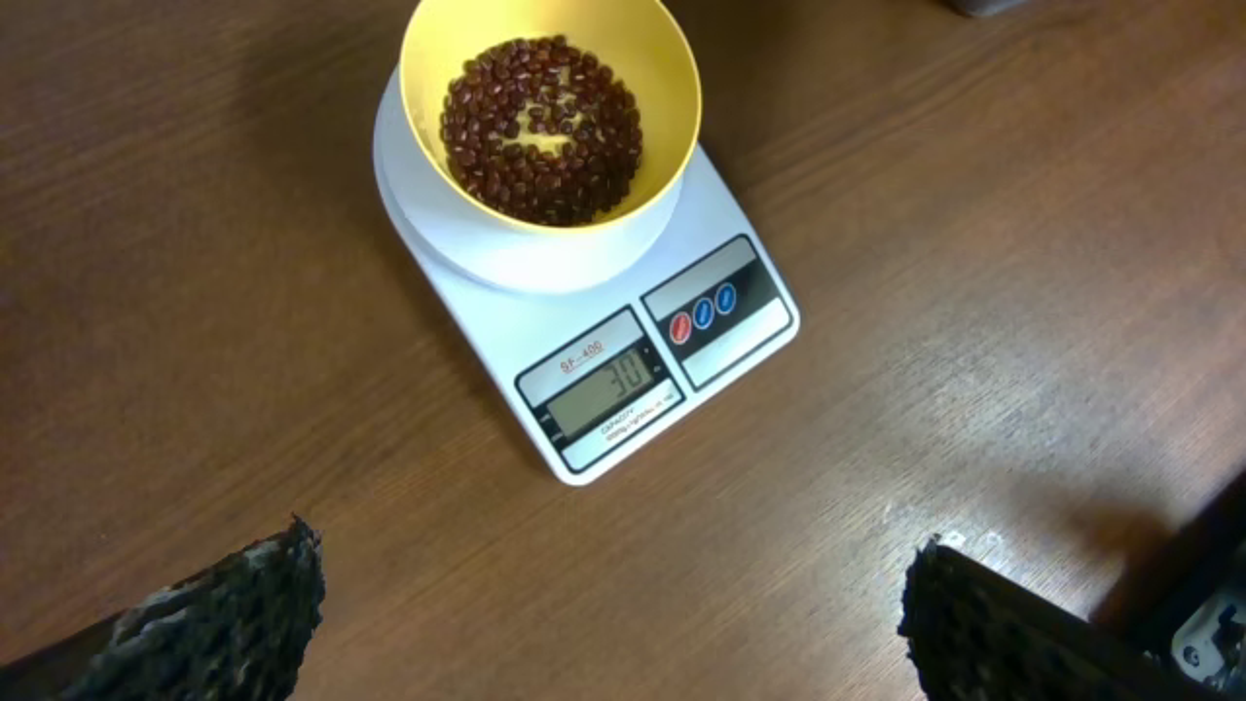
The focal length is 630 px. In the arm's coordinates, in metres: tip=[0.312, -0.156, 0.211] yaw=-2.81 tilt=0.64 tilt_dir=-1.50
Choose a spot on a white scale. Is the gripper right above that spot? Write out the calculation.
White scale: at (616, 320)
Where the gripper would land: (535, 487)
Error right in the image ≈ 0.034 m
Error up in the image ≈ 0.081 m
Image right, in the arm's axes = (cos(yaw), sin(yaw)) = (cos(-2.81), sin(-2.81)) = (-0.946, -0.326)
Image up, in the arm's axes = (-sin(yaw), cos(yaw)) = (0.326, -0.946)
Move = error right * image right + error up * image up = 0.034 * (-0.946, -0.326) + 0.081 * (0.326, -0.946) = (-0.006, -0.088) m
Goal = tip + move = (0.312, -0.156) + (-0.006, -0.088) = (0.306, -0.244) m
Distance to move = sqrt((-0.006)^2 + (-0.088)^2) = 0.088 m
Lined up (within 0.02 m)? 0.088 >= 0.02, so no
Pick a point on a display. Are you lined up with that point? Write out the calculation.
Display: at (620, 378)
Where the gripper would land: (535, 487)
Error right in the image ≈ 0.038 m
Error up in the image ≈ 0.054 m
Image right, in the arm's axes = (cos(yaw), sin(yaw)) = (cos(-2.81), sin(-2.81)) = (-0.946, -0.326)
Image up, in the arm's axes = (-sin(yaw), cos(yaw)) = (0.326, -0.946)
Move = error right * image right + error up * image up = 0.038 * (-0.946, -0.326) + 0.054 * (0.326, -0.946) = (-0.018, -0.063) m
Goal = tip + move = (0.312, -0.156) + (-0.018, -0.063) = (0.294, -0.219) m
Distance to move = sqrt((-0.018)^2 + (-0.063)^2) = 0.066 m
Lined up (within 0.02 m)? 0.066 >= 0.02, so no
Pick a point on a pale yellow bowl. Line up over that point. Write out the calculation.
Pale yellow bowl: at (643, 47)
Where the gripper would land: (535, 487)
Error right in the image ≈ 0.037 m
Error up in the image ≈ 0.196 m
Image right, in the arm's axes = (cos(yaw), sin(yaw)) = (cos(-2.81), sin(-2.81)) = (-0.946, -0.326)
Image up, in the arm's axes = (-sin(yaw), cos(yaw)) = (0.326, -0.946)
Move = error right * image right + error up * image up = 0.037 * (-0.946, -0.326) + 0.196 * (0.326, -0.946) = (0.029, -0.197) m
Goal = tip + move = (0.312, -0.156) + (0.029, -0.197) = (0.341, -0.353) m
Distance to move = sqrt(0.029^2 + (-0.197)^2) = 0.199 m
Already lined up (within 0.02 m)? 0.199 >= 0.02, so no
